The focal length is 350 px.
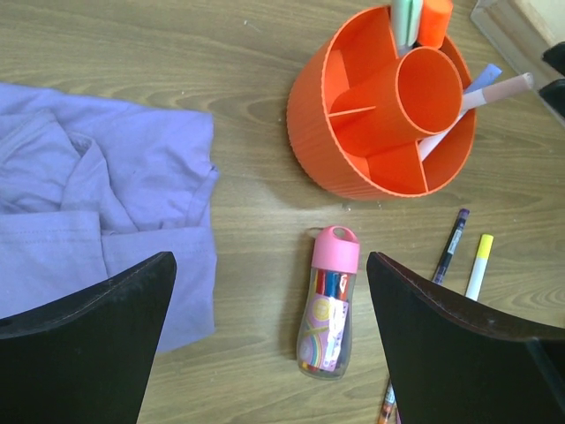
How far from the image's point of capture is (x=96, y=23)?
0.898 feet

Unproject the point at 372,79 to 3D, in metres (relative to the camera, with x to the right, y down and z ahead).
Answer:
(0.067, -0.104, 0.261)

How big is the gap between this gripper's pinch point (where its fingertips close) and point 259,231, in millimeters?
173

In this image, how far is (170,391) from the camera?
0.956 ft

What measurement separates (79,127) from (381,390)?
1.249ft

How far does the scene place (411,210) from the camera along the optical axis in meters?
0.387

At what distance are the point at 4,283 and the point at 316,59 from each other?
26.5cm

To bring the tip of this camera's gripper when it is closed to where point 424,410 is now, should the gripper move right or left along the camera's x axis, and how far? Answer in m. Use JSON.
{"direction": "right", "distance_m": 0.044}

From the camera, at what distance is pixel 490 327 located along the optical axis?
69 millimetres

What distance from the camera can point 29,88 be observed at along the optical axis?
24.6cm

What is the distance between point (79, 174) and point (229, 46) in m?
0.172

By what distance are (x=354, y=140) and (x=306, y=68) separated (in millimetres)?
73

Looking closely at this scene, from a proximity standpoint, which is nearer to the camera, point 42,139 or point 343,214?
point 42,139

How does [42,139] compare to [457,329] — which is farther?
[42,139]

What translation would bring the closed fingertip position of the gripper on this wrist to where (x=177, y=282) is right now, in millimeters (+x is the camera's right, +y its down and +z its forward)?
(-71, 29, 98)

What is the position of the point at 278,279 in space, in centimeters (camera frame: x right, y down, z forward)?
(-0.6, 6.0, 32.8)

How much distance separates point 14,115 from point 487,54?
505 millimetres

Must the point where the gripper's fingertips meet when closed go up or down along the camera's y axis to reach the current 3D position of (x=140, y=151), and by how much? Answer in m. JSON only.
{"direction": "up", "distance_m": 0.067}

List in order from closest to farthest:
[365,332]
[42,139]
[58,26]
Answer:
1. [42,139]
2. [58,26]
3. [365,332]

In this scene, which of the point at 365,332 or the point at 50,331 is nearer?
the point at 50,331

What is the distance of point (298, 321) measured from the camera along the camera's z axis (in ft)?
1.099

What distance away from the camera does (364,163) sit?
33.2 centimetres

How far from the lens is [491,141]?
43.5cm

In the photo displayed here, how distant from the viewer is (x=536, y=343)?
50 millimetres

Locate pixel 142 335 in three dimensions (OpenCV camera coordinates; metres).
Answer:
(-0.048, 0.040, 0.116)

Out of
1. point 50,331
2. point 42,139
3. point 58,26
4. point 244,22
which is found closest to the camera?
point 50,331

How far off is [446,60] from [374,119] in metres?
0.066
